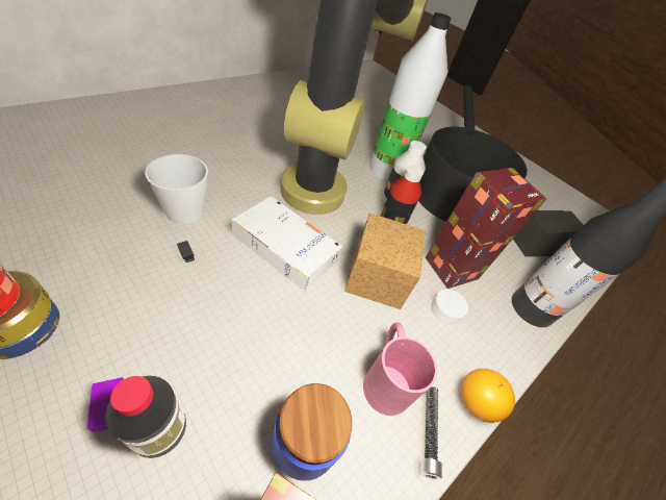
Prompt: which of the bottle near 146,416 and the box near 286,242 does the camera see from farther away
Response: The box is farther.

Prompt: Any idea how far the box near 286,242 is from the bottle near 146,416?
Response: Around 12.0 inches.

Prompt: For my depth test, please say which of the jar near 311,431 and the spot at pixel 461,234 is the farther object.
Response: It would be the spot at pixel 461,234.

